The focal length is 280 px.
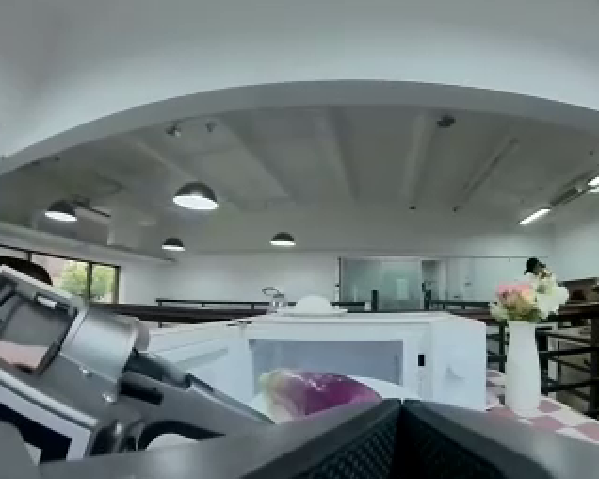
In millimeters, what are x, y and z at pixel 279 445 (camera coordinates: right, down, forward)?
(-9, 55, 70)

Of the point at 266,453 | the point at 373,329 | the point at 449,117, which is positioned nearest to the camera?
the point at 266,453

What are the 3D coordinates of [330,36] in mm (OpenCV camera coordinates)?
(103, -1183, 1521)

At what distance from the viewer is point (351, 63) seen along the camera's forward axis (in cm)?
144.2

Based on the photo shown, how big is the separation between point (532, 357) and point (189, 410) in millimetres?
724

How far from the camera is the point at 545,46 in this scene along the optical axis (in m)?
1.17

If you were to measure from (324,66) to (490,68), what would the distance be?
3.047 ft

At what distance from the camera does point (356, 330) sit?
1.550ft

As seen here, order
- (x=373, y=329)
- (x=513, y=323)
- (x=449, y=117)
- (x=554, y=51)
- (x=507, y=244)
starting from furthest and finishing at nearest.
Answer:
(x=507, y=244) → (x=449, y=117) → (x=554, y=51) → (x=513, y=323) → (x=373, y=329)

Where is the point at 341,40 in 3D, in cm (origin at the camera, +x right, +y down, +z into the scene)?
(16.7, -114.8, 149.5)

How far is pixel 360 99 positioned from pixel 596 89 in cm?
150.8

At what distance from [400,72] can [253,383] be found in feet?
5.09

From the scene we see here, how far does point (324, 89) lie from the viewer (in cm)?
152.1

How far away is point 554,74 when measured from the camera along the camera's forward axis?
111.7 centimetres

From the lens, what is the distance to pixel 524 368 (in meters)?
0.49

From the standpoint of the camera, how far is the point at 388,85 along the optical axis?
1.39 meters

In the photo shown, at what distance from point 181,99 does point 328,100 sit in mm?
888

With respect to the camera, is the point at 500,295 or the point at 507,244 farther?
the point at 507,244

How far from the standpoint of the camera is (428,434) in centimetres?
7.3

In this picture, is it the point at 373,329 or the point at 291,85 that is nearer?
the point at 373,329

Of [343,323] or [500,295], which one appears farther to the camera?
[500,295]

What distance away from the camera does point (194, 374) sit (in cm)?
39.8

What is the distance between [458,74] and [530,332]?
140.8cm
